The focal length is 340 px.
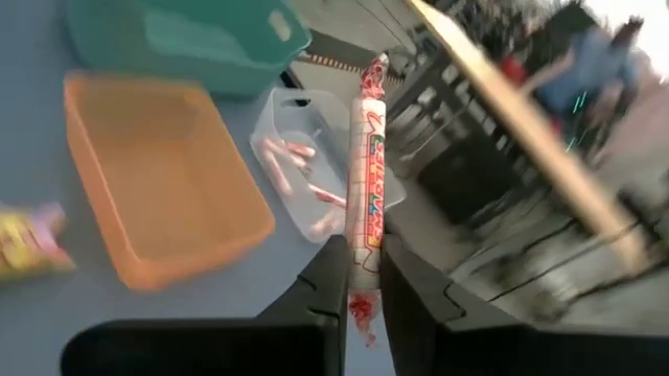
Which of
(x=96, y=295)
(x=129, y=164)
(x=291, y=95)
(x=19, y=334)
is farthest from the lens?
(x=291, y=95)

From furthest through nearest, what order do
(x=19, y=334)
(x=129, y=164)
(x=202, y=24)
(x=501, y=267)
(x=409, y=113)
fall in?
(x=409, y=113) > (x=501, y=267) > (x=202, y=24) > (x=129, y=164) > (x=19, y=334)

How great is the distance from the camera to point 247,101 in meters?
0.507

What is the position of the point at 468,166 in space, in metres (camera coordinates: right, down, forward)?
(0.965, -0.167, 2.480)

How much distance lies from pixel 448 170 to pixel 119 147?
8.123ft

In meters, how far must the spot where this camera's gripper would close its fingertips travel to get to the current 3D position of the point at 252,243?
0.214

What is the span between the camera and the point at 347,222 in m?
0.107

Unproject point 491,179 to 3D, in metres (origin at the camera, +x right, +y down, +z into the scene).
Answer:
(1.100, -0.073, 2.403)

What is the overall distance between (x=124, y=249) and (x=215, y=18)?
0.433 metres

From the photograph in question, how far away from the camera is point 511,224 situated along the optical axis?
2789 mm

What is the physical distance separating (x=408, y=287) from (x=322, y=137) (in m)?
0.484

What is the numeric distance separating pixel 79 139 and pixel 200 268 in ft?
0.472

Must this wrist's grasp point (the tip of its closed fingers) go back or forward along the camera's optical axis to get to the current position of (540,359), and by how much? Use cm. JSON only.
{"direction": "back", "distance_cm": 7.3}

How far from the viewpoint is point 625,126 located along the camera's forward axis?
2676 millimetres

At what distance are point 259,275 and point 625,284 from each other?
3.381m

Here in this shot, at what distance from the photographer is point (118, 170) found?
325 mm

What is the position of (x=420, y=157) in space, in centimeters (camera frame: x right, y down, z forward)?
(71.5, -27.5, 289.5)

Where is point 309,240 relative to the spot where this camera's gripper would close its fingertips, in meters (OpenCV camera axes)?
(-0.044, 0.046, 0.316)

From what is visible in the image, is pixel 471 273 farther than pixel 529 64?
No

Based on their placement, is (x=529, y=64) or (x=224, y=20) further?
(x=529, y=64)

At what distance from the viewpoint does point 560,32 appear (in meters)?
2.610

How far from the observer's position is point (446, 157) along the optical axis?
2.562 m

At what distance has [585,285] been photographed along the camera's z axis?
2791 mm

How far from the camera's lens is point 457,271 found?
2.180 m

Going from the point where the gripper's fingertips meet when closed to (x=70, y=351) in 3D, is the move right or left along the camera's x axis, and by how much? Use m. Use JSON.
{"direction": "left", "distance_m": 0.039}

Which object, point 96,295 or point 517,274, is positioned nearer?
point 96,295

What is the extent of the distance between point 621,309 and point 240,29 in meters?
3.787
